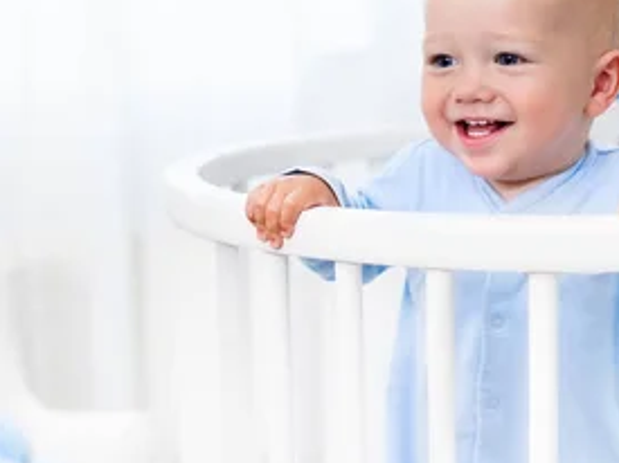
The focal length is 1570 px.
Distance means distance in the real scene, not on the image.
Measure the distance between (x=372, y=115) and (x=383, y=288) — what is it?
0.91 ft

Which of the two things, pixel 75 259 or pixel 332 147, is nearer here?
pixel 332 147

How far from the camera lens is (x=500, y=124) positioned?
1.01 metres

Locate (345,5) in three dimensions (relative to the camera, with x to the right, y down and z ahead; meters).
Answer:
(0.05, -0.30, 2.10)

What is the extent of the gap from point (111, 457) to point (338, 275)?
0.78m

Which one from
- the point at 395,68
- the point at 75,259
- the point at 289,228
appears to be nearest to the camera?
the point at 289,228

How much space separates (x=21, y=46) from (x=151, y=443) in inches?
18.9

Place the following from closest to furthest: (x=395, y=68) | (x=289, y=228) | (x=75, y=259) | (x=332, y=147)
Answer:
(x=289, y=228)
(x=332, y=147)
(x=75, y=259)
(x=395, y=68)

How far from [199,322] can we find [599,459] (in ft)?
0.92

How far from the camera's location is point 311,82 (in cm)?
208

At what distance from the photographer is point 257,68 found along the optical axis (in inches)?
79.0

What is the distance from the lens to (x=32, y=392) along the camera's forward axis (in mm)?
1873

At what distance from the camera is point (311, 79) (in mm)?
2082

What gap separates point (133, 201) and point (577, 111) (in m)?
1.02

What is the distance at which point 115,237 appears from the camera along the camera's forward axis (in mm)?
1919

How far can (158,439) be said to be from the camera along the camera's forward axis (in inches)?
68.9

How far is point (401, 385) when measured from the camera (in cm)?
107

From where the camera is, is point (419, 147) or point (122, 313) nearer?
point (419, 147)

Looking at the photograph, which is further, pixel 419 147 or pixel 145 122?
pixel 145 122

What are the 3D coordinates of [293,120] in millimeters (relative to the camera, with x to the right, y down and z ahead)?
(-20, -144, 2038)

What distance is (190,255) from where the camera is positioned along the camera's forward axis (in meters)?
1.08

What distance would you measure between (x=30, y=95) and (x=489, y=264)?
106cm

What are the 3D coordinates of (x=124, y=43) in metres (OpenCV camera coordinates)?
(-0.22, -0.22, 1.88)
